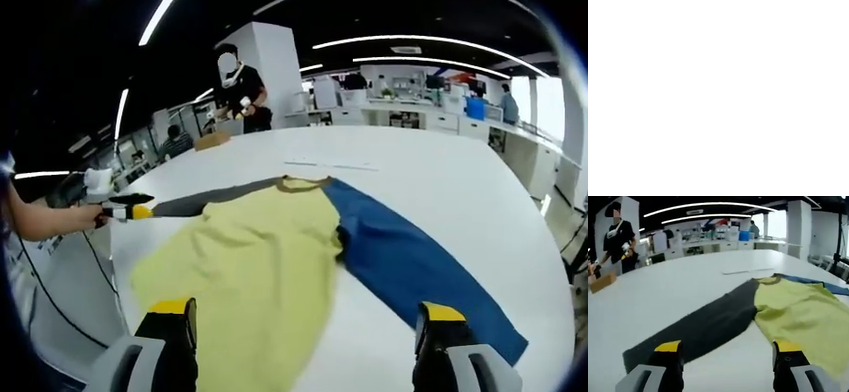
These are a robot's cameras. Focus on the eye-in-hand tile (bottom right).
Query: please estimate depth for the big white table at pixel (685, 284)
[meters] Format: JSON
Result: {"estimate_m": 0.434}
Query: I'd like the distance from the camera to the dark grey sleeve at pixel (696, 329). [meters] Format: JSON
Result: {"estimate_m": 0.221}
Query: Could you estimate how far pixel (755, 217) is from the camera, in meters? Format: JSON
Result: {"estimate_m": 5.287}
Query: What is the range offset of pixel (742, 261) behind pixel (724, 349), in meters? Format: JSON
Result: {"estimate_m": 0.474}
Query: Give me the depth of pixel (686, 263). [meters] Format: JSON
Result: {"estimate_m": 0.738}
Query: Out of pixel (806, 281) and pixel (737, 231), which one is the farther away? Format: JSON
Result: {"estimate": "pixel (737, 231)"}
